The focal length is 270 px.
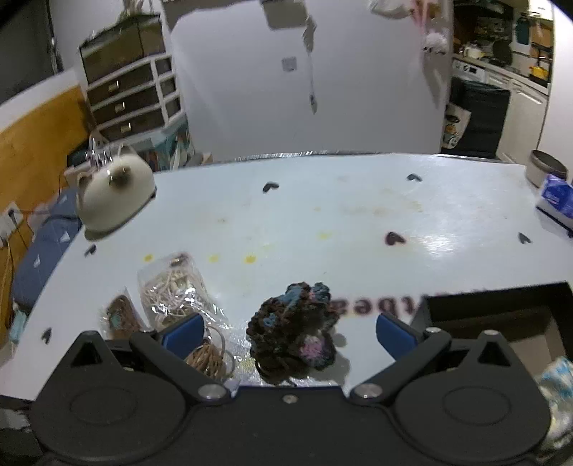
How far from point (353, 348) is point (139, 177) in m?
0.463

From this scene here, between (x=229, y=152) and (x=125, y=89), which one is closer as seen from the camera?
(x=125, y=89)

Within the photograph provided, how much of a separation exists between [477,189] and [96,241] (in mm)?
725

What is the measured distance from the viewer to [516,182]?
1.339 ft

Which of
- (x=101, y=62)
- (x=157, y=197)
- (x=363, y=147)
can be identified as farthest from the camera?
(x=363, y=147)

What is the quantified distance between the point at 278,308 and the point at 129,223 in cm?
37.0

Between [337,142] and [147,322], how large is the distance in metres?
1.043

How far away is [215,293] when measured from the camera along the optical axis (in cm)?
30.6

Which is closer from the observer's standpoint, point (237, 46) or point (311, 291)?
point (311, 291)

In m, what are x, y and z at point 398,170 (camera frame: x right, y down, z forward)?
(0.198, -0.146, 0.455)

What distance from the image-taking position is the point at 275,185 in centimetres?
45.2

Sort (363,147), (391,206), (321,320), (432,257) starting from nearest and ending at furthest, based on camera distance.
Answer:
1. (321,320)
2. (432,257)
3. (391,206)
4. (363,147)

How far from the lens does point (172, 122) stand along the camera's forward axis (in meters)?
0.891

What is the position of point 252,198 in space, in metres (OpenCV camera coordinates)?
(-0.066, -0.084, 0.433)

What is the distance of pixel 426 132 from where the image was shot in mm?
1007

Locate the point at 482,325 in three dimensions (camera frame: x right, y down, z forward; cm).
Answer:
(19.8, 8.0, 21.8)

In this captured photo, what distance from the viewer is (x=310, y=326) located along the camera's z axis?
0.712 ft

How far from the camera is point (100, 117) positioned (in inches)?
30.05

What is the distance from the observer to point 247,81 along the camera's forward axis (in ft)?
3.008

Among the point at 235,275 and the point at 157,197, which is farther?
the point at 157,197

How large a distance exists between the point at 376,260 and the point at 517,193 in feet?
1.239

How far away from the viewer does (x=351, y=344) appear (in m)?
0.245

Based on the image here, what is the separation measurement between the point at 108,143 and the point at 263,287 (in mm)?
1024
